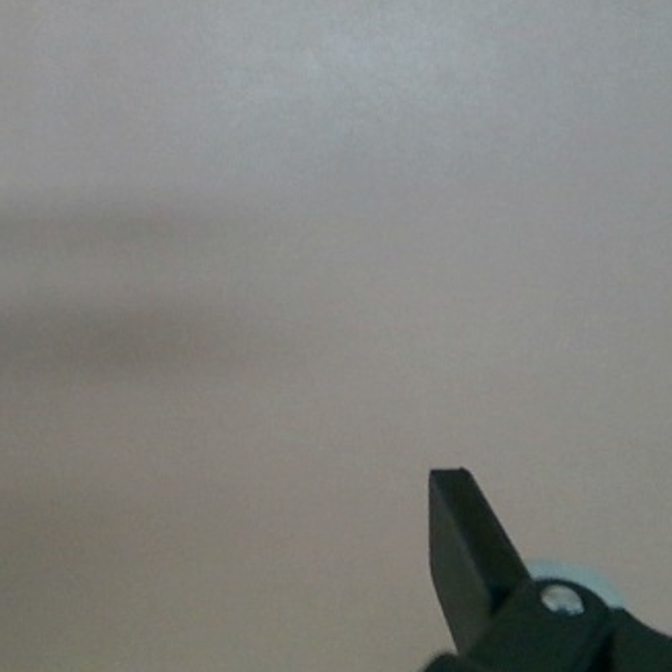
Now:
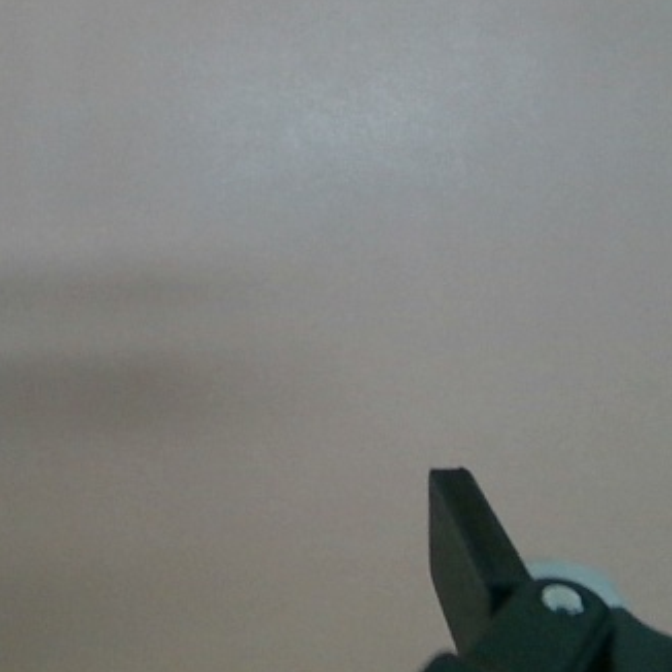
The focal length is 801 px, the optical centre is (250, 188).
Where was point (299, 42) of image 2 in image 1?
out of view
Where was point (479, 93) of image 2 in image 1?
[509, 16]
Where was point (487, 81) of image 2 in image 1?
[519, 3]
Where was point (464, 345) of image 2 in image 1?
[485, 279]
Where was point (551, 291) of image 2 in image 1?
[577, 225]
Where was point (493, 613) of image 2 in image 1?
on the gripper
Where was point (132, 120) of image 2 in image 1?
[144, 40]
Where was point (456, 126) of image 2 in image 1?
[484, 51]
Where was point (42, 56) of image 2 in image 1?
out of view
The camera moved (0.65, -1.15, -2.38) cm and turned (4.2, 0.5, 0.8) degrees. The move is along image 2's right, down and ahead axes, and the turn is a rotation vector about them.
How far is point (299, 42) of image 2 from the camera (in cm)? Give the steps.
In image 1: out of view, so can't triangulate
Depth ≈ 59.8 cm
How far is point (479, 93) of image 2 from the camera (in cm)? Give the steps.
In image 1: (509, 16)
Lens distortion: small
With the camera's turn undone = (509, 16) rotated by (-4.2, -0.5, -0.8) degrees = (496, 73)
Shift in y = 73 - 93 = -20 px
Pixels from centre = 73 - 188 = -115 px
Depth = (focal length × move down - pixels from centre × move ahead) / shift = (801 × (-1.15) - (-115) × (-2.38)) / (-20) = (-921.15 - 273.7) / (-20) = -1194.85 / (-20) = 59.7 cm
